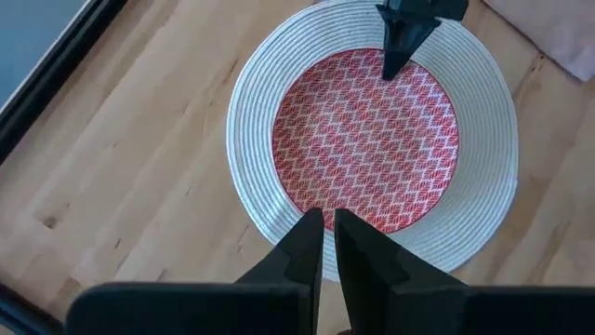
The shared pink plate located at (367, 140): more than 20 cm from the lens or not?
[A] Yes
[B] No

A

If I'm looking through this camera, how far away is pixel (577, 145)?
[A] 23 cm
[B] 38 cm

B

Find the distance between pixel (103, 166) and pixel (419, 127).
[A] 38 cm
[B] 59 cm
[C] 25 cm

A

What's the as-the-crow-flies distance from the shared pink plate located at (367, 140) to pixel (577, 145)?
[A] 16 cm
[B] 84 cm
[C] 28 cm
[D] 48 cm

C

